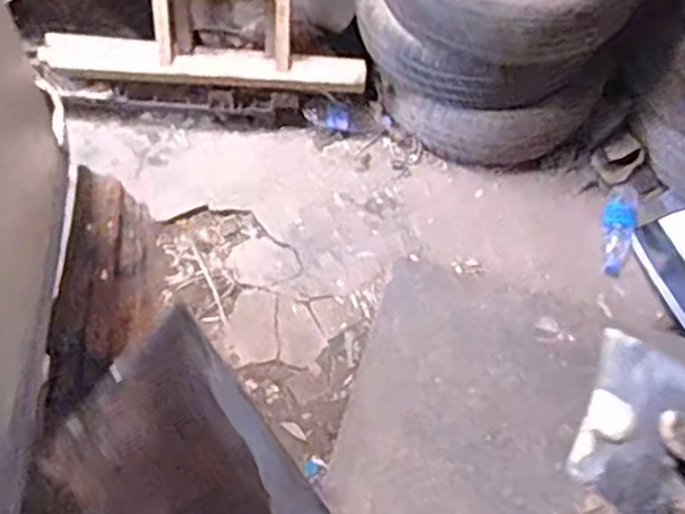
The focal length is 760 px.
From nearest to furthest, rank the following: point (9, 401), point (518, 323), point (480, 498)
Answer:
point (9, 401)
point (480, 498)
point (518, 323)

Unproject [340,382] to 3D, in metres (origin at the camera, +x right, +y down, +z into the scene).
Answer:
(-0.005, 0.260, 1.548)

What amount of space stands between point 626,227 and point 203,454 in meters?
1.558

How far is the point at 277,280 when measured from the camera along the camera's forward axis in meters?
1.675

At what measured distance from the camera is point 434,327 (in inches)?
63.52

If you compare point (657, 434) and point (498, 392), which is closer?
point (657, 434)

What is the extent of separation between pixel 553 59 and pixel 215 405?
1510 mm

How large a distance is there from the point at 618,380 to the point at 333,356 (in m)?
1.093

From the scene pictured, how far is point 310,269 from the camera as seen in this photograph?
167.8cm

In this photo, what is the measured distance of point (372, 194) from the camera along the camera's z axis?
1.775 metres

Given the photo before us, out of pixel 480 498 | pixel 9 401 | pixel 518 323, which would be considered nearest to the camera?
pixel 9 401

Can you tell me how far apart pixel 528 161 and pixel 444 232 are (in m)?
0.259

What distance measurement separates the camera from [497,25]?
153.2cm

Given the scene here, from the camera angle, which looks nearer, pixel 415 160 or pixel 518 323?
pixel 518 323

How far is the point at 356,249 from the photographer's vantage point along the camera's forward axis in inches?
66.98

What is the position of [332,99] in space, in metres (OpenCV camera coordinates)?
(-0.025, -0.370, 1.854)

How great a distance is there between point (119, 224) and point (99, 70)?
81.0cm

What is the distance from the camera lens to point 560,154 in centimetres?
178.9

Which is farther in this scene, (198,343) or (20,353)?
(20,353)

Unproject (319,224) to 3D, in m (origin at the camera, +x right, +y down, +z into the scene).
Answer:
(-0.052, -0.069, 1.711)

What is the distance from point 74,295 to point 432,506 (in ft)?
2.595

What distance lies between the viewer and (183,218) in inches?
68.10

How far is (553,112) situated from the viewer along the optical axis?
174.3 cm
